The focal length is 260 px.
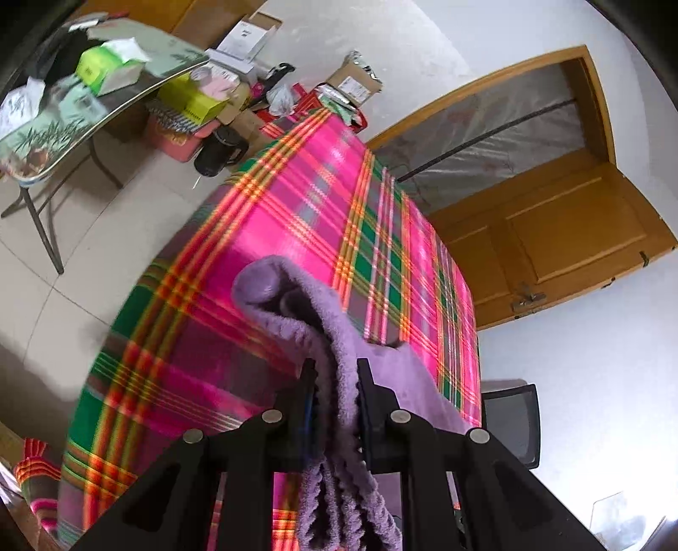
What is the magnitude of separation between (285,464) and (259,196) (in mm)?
244

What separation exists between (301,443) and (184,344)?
0.403 ft

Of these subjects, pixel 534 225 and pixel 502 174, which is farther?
pixel 502 174

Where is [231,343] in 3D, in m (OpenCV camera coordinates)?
(-0.076, 0.034, 0.179)

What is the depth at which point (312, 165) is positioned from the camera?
13.37 inches

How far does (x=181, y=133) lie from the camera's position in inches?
29.03

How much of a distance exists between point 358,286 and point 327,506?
271mm

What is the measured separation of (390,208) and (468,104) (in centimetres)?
132.3

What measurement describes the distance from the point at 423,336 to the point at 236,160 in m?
1.113

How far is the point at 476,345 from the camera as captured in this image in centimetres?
70.2

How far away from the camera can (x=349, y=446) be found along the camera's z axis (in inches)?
3.15

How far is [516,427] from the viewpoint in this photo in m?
0.911

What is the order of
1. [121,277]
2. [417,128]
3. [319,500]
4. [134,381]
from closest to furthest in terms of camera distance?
[319,500] → [134,381] → [121,277] → [417,128]

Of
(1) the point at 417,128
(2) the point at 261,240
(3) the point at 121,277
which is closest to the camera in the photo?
(2) the point at 261,240

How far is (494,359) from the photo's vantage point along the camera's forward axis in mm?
1196

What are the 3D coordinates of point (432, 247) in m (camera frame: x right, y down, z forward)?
(0.244, -0.128, 0.622)

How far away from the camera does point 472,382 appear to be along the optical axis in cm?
57.8

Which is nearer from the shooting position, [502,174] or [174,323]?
[174,323]

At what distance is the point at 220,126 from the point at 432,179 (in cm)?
139.9

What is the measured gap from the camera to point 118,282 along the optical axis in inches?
24.24

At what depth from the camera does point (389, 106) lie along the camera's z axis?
1.010 metres

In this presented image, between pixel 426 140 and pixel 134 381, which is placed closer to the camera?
pixel 134 381

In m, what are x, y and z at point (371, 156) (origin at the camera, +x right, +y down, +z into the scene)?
(0.084, -0.330, 0.540)
